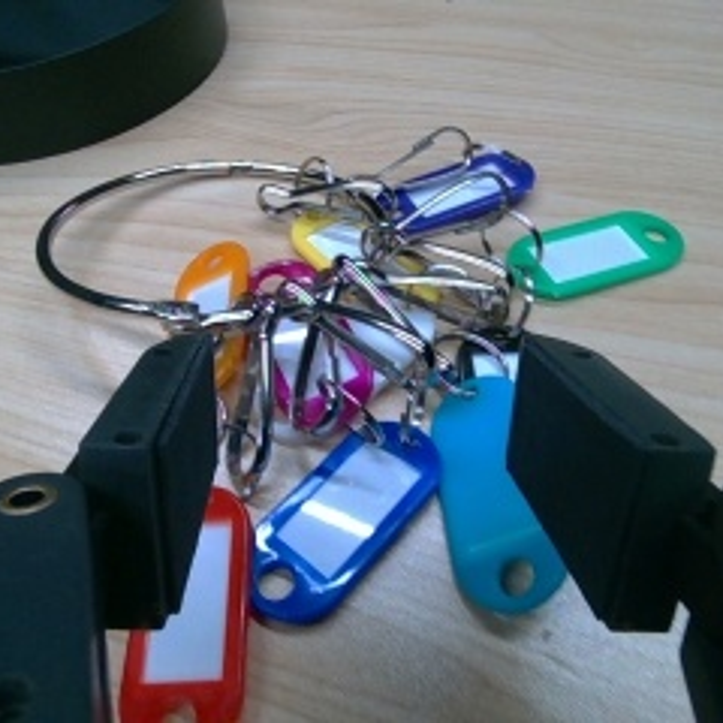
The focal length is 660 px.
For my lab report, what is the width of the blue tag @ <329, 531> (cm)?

2.1 cm

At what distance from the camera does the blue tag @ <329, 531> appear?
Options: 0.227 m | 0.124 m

0.124 m

